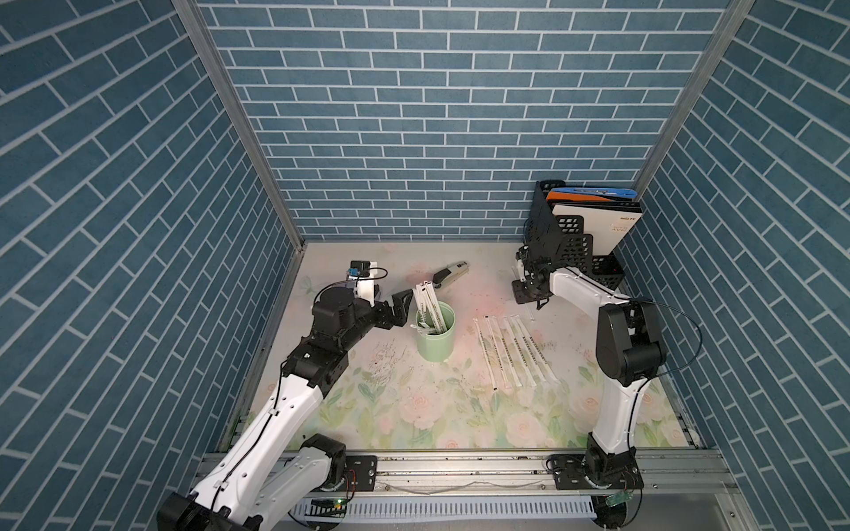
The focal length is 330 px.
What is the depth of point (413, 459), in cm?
78.6
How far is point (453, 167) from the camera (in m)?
1.032
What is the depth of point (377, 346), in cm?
96.3
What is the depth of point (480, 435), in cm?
81.3
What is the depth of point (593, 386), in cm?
89.6
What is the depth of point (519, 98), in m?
0.871
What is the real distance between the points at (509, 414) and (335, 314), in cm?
55.3
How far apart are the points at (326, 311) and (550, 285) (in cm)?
47.7
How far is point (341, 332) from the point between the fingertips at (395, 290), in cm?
21.1
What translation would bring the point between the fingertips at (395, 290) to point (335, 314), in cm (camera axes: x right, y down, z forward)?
-6.8, 2.6, -21.3
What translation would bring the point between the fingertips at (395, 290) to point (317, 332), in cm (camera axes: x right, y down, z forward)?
-10.5, 5.9, -19.3
